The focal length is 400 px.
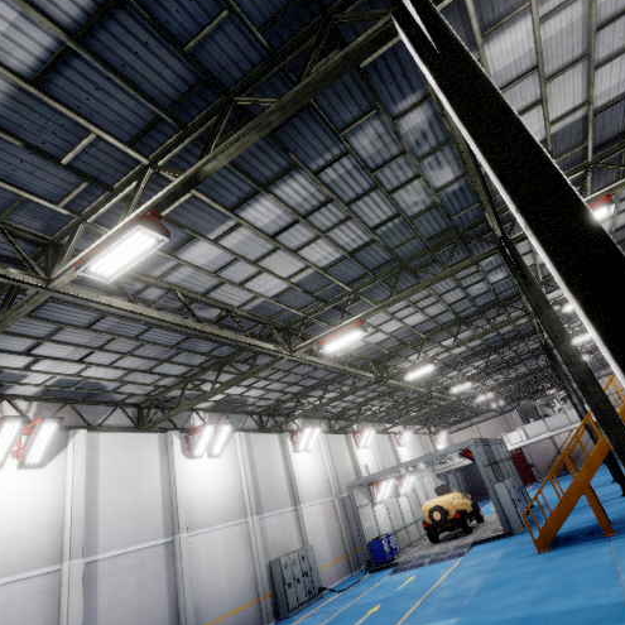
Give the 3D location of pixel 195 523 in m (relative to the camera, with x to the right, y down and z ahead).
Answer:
(-4.63, 8.40, 17.30)

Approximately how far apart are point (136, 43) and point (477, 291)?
565 inches

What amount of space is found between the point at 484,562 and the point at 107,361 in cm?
1568

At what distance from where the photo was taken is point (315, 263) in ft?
37.2

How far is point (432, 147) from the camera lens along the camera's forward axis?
837cm

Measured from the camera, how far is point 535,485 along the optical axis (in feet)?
140

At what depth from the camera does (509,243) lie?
10.5 m

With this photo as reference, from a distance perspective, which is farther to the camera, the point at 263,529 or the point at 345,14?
the point at 263,529

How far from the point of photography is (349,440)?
30.5 meters

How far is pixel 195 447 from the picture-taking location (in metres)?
18.4

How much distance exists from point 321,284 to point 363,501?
17.4 metres

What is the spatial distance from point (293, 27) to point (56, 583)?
15587 mm

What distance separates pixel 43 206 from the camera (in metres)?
7.53

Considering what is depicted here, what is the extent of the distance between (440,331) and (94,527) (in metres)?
15.2

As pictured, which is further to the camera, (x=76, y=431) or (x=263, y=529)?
(x=263, y=529)

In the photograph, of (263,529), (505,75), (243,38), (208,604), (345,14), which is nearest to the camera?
(345,14)

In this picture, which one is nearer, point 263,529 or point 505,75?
point 505,75

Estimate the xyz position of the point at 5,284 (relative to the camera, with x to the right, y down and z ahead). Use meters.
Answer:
(-6.37, -0.63, 8.91)

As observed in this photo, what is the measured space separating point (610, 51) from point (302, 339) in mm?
11779

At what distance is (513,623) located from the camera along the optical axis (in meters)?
9.23

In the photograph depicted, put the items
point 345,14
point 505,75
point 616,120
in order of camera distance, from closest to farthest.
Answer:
point 345,14 < point 505,75 < point 616,120

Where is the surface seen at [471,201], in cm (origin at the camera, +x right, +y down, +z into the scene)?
(434, -303, 1048)

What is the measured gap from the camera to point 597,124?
8910mm
